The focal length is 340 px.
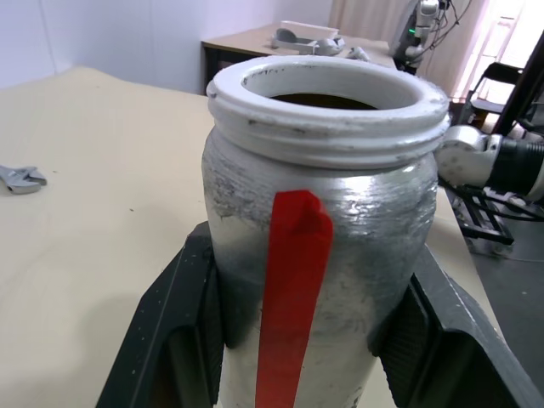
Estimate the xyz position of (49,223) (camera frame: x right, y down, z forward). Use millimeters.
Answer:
(-202, 16, 301)

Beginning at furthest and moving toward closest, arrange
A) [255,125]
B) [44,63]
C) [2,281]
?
[44,63]
[2,281]
[255,125]

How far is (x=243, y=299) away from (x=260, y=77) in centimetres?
4.4

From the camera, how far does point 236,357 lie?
75mm

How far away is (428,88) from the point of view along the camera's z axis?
6.4 centimetres

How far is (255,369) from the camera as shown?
7.3 centimetres

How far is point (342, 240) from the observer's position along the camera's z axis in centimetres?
5.4

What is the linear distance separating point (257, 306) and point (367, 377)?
39mm

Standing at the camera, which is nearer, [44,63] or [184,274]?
[184,274]

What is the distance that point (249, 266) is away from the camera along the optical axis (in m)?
0.06

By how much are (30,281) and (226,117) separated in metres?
0.27

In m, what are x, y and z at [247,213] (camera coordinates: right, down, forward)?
(-0.004, 0.001, 0.057)

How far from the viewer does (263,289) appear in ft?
0.20

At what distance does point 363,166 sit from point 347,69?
28mm

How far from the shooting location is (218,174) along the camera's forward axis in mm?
60

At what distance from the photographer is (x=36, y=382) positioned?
0.614ft

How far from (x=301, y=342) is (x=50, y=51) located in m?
0.75

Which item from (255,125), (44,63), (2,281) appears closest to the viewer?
(255,125)

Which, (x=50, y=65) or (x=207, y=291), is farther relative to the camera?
(x=50, y=65)

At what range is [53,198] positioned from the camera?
33.1 centimetres

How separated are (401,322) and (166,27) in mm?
976

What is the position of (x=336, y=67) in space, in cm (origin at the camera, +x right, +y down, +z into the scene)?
(1.3, -2.9, 7.0)
